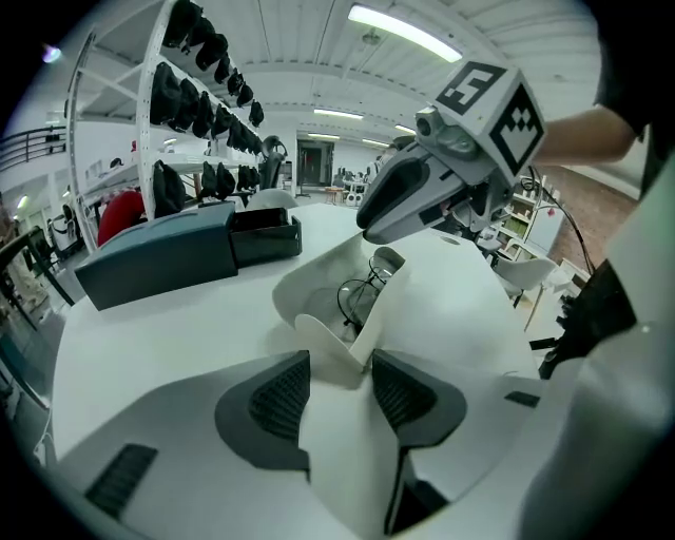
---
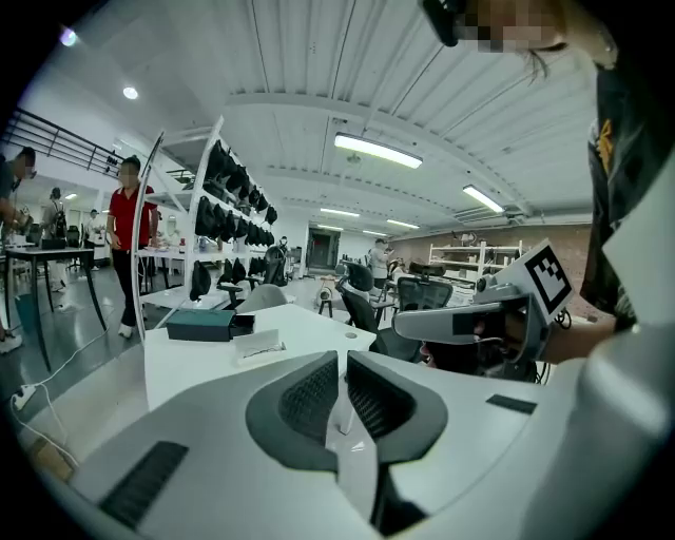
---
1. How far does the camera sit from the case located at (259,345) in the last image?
0.504 meters
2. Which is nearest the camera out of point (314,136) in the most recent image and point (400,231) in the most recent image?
Point (314,136) in the most recent image
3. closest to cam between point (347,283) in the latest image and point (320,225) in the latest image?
Point (347,283) in the latest image
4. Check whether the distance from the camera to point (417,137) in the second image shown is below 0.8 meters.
No
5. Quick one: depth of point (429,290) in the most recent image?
1.364 meters
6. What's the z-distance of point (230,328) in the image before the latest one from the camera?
0.124 meters
